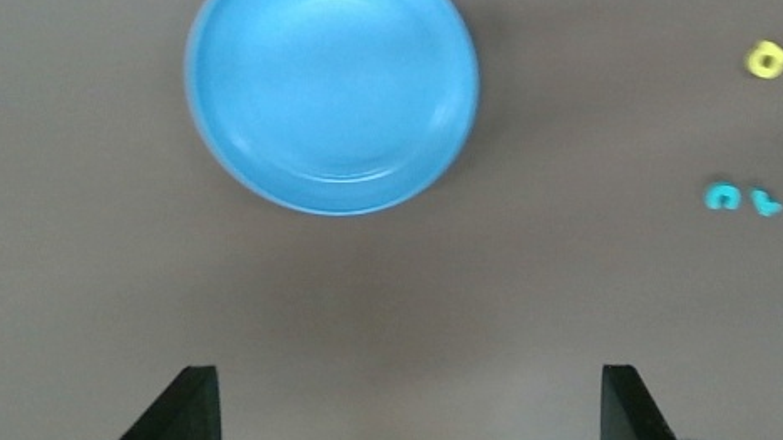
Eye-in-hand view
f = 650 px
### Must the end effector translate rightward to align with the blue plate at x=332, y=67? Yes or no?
No.

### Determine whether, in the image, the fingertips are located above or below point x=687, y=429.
Above.

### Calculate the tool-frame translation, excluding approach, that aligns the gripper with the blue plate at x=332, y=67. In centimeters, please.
left by 7.8 and up by 8.3

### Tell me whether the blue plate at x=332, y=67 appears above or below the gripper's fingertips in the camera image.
Above.

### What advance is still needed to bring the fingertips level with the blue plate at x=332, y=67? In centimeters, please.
31.2

